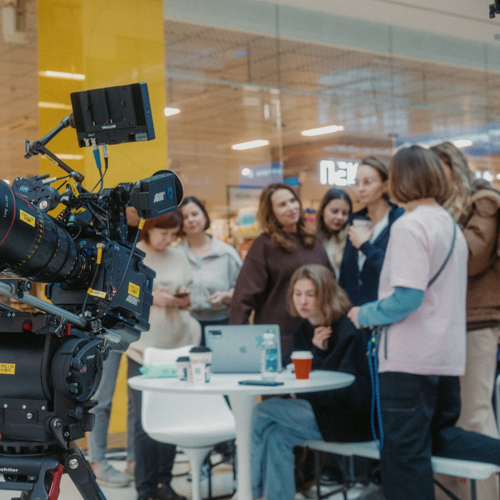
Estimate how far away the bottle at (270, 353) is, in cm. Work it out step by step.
Edge pixels: (269, 331), (270, 381)
Physical size: about 19.9 cm
Size in the image = sqrt((270 - 269)^2 + (381 - 331)^2) = 50 px
Focal length: about 830 px
Depth = focal length * physical size / size in the image = 830 * 19.9 / 50 = 330.3 cm
